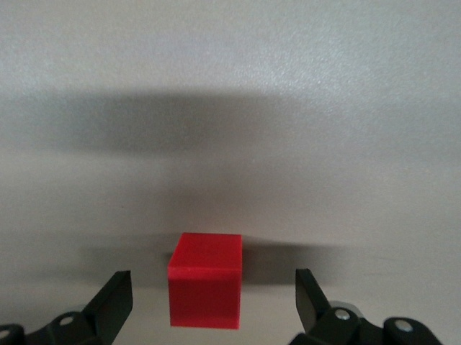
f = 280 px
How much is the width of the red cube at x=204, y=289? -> About 3 cm
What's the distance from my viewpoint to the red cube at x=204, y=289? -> About 13 cm
